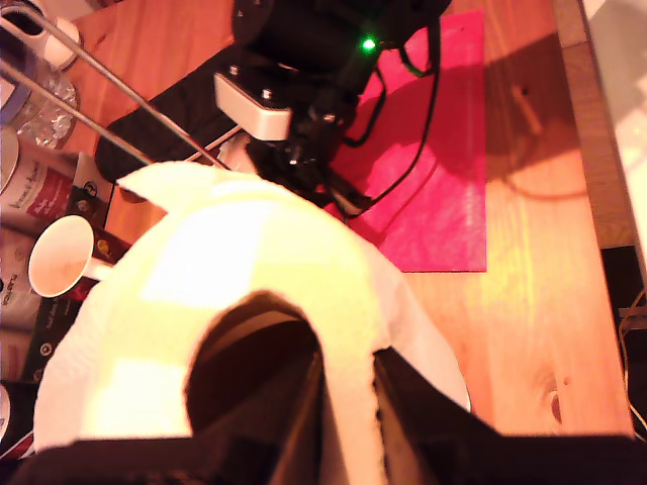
**What's the depth of point <258, 109> in this frame?**
12.5 inches

**What's the depth of point <619, 363> in this frame?**
12.4 inches

**What's the depth of point <397, 147> in this frame?**
17.0 inches

**What's the depth of point <607, 333> in this frame?**
12.7 inches

**What's the depth of point <53, 106> in this frame?**
23.9 inches

**What's the depth of point <288, 379> in this frame?**
4.0 inches

**Estimate how far point <607, 333> lies from point <397, 147> in the physical scene.**
9.1 inches

**How far back from the lens is point <334, 74>?**
13.5 inches

